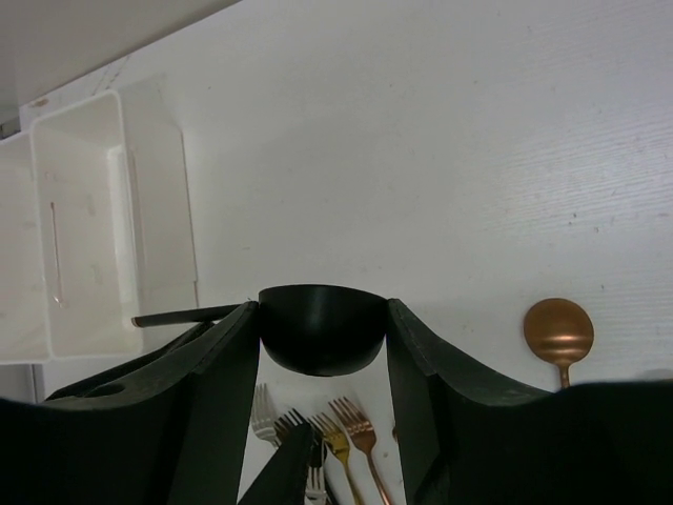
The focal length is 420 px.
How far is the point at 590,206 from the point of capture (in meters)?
0.318

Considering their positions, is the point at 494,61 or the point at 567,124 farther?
the point at 494,61

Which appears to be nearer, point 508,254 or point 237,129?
point 508,254

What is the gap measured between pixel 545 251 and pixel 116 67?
21.83 inches

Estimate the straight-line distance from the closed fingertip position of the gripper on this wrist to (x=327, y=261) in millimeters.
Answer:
263

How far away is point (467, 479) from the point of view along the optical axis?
0.061 m

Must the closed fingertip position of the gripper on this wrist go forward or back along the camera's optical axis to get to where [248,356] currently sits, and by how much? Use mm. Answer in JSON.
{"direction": "back", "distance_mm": 28}

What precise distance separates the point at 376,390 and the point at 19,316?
0.485m

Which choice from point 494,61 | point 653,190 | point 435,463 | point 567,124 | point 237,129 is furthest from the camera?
point 237,129

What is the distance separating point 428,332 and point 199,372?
57mm

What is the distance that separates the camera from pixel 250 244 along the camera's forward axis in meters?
0.450

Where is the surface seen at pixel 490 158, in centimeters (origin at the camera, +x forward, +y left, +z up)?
(34.8, -12.8, 8.2)

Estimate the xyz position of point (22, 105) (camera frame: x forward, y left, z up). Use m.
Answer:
(0.623, 0.479, 0.227)

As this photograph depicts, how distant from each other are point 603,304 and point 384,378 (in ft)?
0.632

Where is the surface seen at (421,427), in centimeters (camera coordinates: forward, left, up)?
(8.4, -1.7, -3.5)

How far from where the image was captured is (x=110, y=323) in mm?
513

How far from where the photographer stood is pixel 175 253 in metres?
0.453

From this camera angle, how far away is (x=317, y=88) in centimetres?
41.4

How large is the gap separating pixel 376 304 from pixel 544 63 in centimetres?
29.6

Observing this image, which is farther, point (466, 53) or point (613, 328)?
point (466, 53)

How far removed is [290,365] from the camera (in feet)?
0.457

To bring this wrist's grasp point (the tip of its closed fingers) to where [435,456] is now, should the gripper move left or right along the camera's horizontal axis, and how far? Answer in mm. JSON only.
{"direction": "right", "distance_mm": 22}

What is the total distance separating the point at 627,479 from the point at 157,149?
1.589ft

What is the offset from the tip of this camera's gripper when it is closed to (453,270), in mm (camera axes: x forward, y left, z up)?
(213, -106, 6)

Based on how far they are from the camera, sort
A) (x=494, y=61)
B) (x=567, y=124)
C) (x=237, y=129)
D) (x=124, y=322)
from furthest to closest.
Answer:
(x=124, y=322), (x=237, y=129), (x=494, y=61), (x=567, y=124)

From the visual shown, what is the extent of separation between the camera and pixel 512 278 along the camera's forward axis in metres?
0.342

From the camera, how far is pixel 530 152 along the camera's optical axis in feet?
1.099
